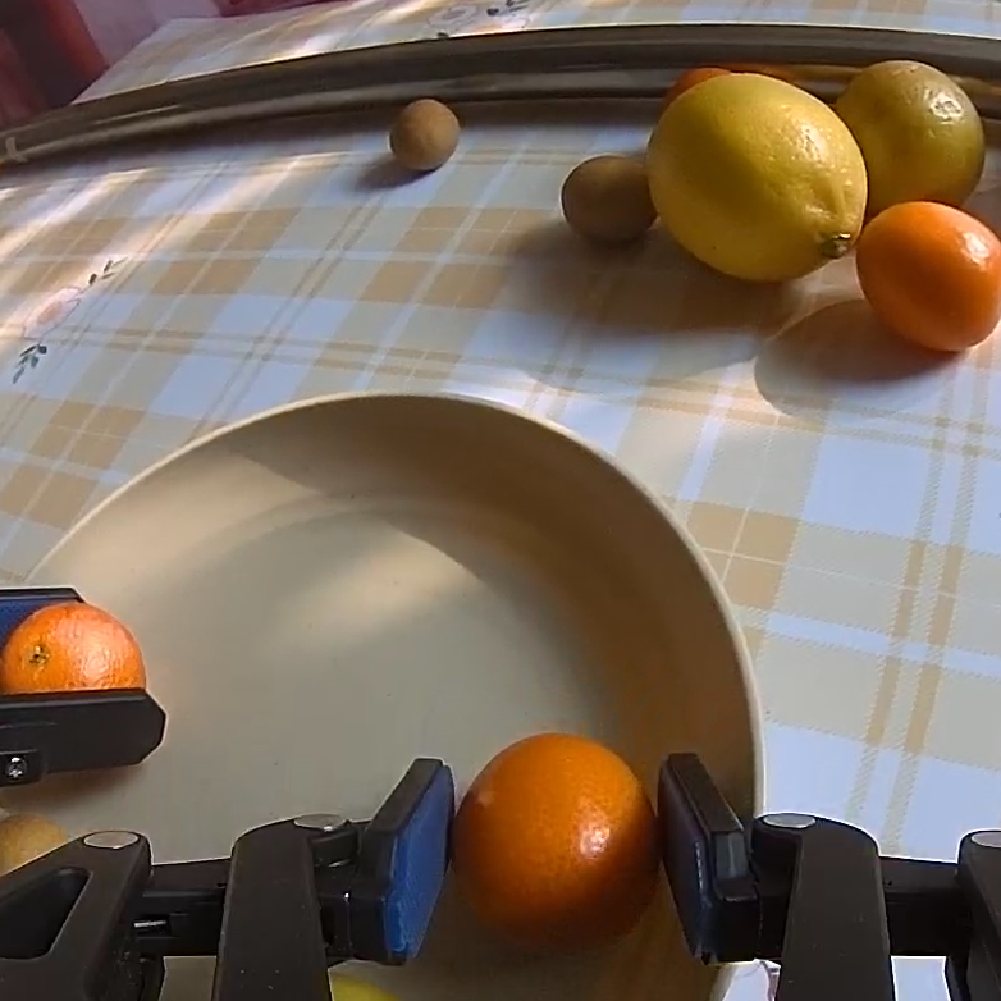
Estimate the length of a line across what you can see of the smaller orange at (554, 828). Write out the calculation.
Real size: about 3.1 cm
Endpoints: (554, 734), (554, 946)
Apparent size = 946 - 734 = 212 px
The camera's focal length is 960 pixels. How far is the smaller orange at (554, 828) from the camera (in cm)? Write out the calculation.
Depth = focal length * real size / apparent size = 960 * 3.1 / 212 = 14.0 cm
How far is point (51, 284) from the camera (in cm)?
37.1
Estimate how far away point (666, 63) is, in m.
0.30
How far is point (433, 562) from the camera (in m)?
0.22
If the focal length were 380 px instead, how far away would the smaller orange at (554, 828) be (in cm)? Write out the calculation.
Depth = focal length * real size / apparent size = 380 * 3.1 / 212 = 5.6 cm
